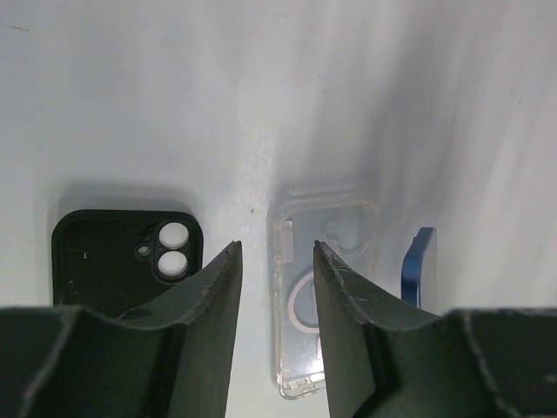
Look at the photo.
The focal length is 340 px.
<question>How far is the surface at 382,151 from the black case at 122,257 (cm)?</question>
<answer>17.8 cm</answer>
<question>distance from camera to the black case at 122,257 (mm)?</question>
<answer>187 mm</answer>
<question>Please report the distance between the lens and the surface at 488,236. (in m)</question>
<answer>0.293 m</answer>
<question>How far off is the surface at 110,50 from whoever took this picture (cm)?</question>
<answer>16.5 cm</answer>
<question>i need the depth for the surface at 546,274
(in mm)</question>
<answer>337 mm</answer>
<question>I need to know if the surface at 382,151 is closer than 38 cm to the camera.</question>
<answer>yes</answer>
